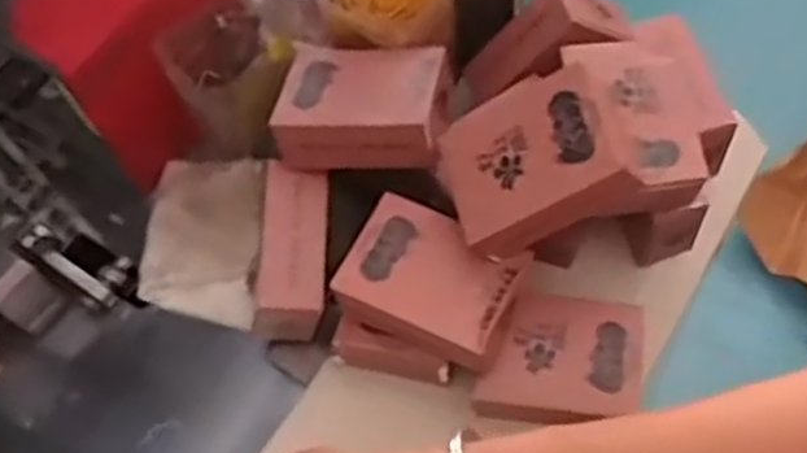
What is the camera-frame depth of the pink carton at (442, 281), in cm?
56.5
